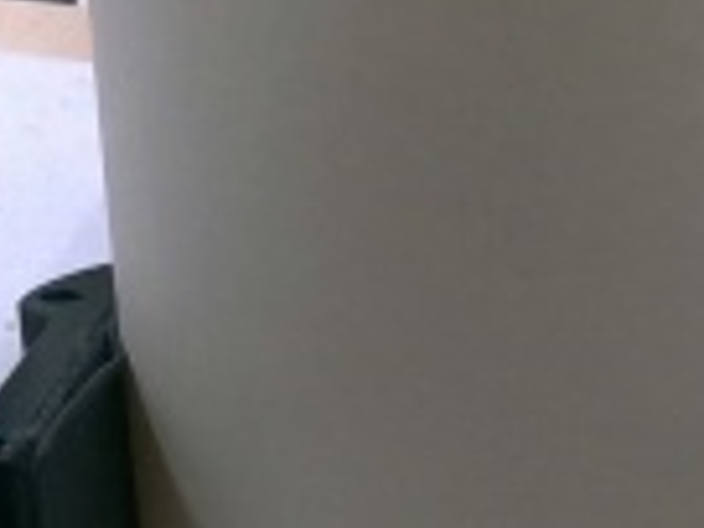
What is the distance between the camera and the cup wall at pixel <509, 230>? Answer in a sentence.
The photo places the cup wall at pixel <509, 230> at a depth of 2.6 inches.
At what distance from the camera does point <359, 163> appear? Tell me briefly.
Point <359, 163> has a depth from the camera of 2.6 inches.
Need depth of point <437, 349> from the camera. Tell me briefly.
The z-distance from the camera to point <437, 349> is 2.8 inches.
